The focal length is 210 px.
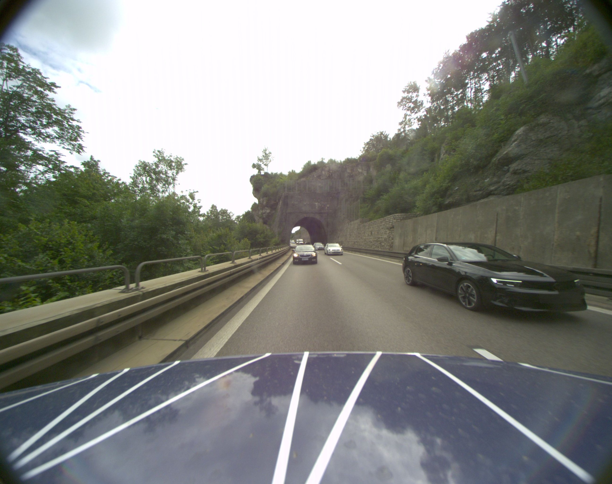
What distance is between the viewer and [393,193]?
121 ft

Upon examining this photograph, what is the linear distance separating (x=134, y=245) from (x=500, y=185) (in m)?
20.4

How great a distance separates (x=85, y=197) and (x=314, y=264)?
68.7 ft

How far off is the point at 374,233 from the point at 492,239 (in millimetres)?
15687

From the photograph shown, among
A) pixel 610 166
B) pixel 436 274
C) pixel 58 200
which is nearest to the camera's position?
pixel 436 274

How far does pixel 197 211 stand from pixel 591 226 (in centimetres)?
3510

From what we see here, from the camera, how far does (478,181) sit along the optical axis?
12879 millimetres

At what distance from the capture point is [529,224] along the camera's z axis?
725 cm

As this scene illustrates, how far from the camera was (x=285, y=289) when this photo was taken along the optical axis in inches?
306

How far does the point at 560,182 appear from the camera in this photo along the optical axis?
7837 mm

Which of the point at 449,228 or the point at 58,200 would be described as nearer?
the point at 449,228

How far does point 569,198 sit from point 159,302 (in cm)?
1060

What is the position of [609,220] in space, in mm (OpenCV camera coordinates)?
(7476, -591, 5321)

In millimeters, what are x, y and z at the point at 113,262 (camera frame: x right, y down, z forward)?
(-10991, 1013, 12192)

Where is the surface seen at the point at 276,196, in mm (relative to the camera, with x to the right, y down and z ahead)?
(-8061, -12814, 57129)

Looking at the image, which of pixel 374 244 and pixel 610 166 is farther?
pixel 374 244

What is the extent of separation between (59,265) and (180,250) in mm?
4989

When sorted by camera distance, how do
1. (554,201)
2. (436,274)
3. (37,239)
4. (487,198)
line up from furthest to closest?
(487,198) > (37,239) > (554,201) > (436,274)

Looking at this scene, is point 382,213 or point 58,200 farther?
point 382,213

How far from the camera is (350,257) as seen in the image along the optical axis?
22082mm

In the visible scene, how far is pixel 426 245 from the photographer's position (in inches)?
533

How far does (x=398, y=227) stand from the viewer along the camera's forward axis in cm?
1768

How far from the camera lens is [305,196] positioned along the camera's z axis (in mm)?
53899
